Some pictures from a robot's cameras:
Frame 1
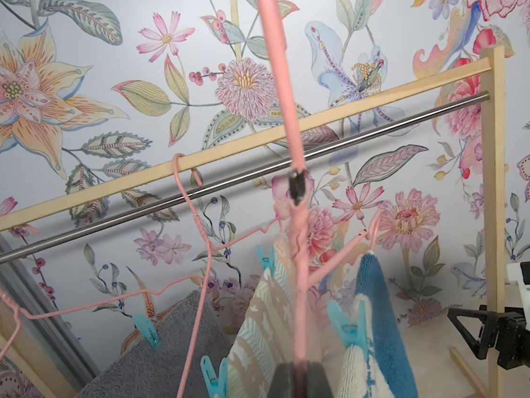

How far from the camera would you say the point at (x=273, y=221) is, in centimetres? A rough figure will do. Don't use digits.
Sixty-three centimetres
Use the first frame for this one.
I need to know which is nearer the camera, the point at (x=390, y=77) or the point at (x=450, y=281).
The point at (x=390, y=77)
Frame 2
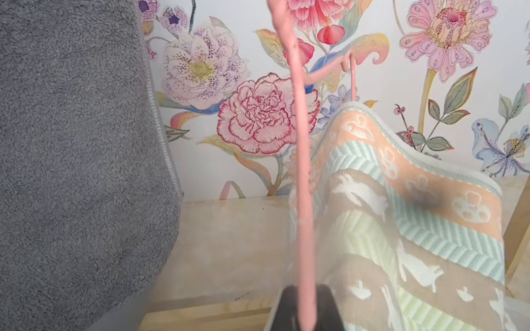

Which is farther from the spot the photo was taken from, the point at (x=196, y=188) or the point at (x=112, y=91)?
The point at (x=196, y=188)
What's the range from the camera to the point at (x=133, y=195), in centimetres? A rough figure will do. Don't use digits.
Thirty-six centimetres
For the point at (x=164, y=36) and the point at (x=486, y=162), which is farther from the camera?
The point at (x=486, y=162)
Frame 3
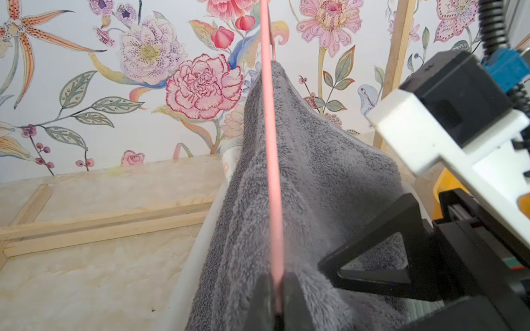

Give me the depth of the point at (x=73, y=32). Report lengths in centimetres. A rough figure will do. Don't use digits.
Forty-eight centimetres
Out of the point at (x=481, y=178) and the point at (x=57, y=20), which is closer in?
The point at (x=481, y=178)
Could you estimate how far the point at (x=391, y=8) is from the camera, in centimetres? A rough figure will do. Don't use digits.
Fifty-nine centimetres
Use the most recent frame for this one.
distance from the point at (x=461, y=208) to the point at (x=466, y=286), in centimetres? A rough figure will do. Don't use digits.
Five centimetres
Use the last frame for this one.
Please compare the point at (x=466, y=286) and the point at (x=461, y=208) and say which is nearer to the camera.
The point at (x=466, y=286)
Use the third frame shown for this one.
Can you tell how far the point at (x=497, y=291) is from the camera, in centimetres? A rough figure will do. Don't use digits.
Eleven centimetres
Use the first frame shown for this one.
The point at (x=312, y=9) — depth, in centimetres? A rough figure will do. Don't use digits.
Fifty-one centimetres
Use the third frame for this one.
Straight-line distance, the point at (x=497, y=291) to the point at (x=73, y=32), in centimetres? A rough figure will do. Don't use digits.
Sixty-two centimetres
